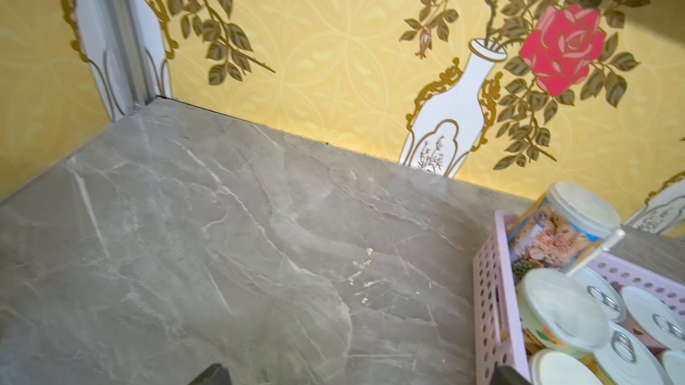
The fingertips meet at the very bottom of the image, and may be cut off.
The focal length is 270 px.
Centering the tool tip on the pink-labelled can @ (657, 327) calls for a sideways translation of 328 millimetres right.
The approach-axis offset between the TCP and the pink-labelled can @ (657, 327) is 155 millimetres.
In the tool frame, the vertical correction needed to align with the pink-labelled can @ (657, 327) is 139 millimetres down.
